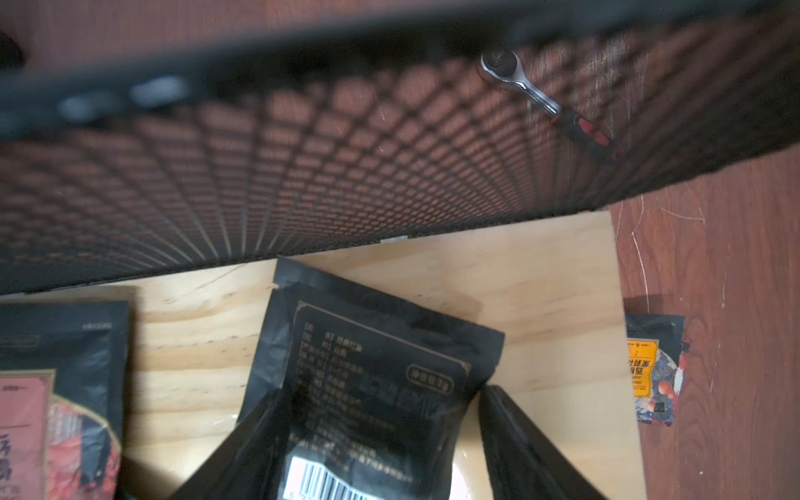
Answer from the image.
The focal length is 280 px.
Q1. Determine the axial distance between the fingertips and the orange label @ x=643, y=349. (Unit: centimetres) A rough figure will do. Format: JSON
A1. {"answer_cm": 12}

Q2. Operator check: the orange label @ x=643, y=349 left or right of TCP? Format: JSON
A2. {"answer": "right"}

